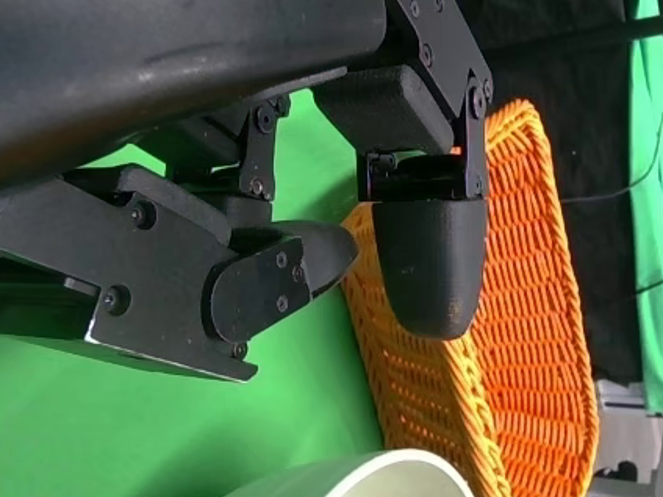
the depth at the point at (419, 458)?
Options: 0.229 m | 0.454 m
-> 0.229 m
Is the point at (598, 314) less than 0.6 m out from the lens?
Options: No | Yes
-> No
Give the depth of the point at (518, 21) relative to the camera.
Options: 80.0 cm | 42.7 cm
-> 80.0 cm
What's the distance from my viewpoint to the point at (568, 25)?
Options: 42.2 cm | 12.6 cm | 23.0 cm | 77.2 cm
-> 77.2 cm
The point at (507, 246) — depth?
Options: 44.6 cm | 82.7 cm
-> 44.6 cm
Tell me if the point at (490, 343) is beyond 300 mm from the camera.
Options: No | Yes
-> Yes
